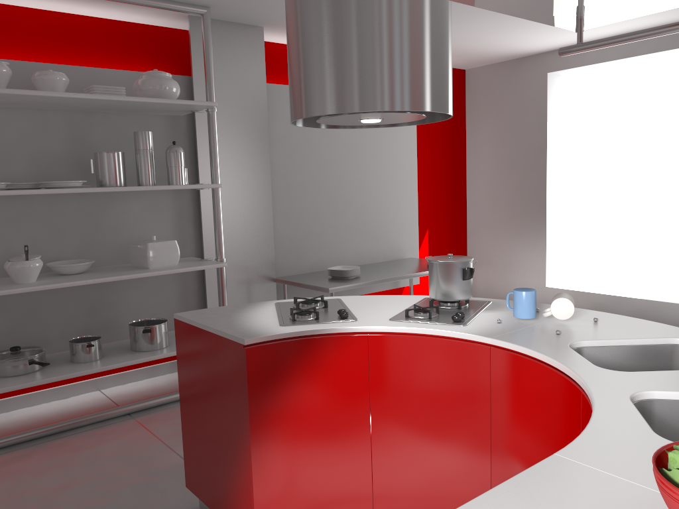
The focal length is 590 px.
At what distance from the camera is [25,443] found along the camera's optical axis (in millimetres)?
3348

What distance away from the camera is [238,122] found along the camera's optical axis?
4353mm

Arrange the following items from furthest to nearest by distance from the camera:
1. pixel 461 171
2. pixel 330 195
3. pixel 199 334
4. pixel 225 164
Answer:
pixel 461 171
pixel 330 195
pixel 225 164
pixel 199 334

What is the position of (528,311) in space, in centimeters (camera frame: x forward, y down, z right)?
(211, 21, 68)

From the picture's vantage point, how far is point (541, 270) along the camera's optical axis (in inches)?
235

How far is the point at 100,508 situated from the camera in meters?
2.64

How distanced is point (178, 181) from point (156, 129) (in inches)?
25.0

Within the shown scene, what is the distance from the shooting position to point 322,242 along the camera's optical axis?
5.01 m

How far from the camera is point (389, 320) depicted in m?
2.24

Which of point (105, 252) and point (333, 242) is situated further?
point (333, 242)

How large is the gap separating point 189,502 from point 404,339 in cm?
133

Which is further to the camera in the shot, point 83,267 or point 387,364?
point 83,267

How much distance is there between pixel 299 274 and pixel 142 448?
1.96 m

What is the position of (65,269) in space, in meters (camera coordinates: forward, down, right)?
(3.44, 0.09, -1.60)

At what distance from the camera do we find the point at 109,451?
322 cm

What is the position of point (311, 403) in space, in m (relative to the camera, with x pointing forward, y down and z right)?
(2.18, 0.55, -0.10)

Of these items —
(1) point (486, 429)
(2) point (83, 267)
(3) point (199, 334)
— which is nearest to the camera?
(1) point (486, 429)

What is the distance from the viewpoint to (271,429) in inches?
83.9

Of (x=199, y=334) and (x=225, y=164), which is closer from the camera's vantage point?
(x=199, y=334)

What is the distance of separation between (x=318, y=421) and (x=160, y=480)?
1144 millimetres

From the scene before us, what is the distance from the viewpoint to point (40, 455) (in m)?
3.19

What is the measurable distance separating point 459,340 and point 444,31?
3.66 feet

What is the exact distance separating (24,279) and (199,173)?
141cm
